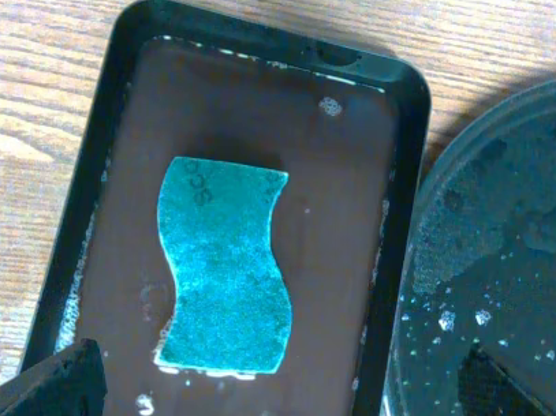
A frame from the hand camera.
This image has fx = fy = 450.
The side offset from the fingertips to the teal sponge seen at (227, 266) works out to 3.1 centimetres left.
Depth-wise, along the approach, the teal sponge seen at (227, 266) lies in front of the fingers by 13.6 centimetres.
